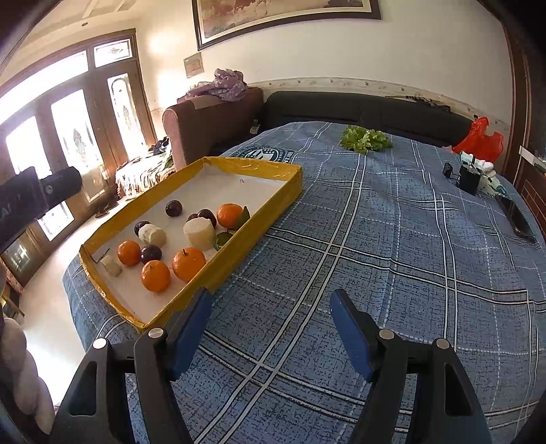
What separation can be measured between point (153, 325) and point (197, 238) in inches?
4.79

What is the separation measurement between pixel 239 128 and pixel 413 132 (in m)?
1.334

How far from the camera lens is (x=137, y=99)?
7.260ft

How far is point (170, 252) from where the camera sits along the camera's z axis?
25.4 cm

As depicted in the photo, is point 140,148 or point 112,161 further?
point 140,148

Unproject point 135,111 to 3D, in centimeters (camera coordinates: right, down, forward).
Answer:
(-205.4, -188.8, 228.2)

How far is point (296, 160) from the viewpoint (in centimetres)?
43.0

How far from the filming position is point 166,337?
6.8 cm

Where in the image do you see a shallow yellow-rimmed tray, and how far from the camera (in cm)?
[266,219], 25.4 cm

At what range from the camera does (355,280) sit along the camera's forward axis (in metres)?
0.200

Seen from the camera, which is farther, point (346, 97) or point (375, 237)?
point (346, 97)

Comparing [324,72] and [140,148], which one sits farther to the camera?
[140,148]

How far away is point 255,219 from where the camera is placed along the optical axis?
0.763ft

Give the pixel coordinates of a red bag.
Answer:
[479,141]

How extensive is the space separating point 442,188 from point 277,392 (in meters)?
0.438

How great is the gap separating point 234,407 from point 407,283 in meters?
0.202

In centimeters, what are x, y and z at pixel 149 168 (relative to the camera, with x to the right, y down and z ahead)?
(-120.5, -67.2, 177.0)

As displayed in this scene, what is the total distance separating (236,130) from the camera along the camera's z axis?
1.523 metres

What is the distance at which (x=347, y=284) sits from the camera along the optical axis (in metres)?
0.197
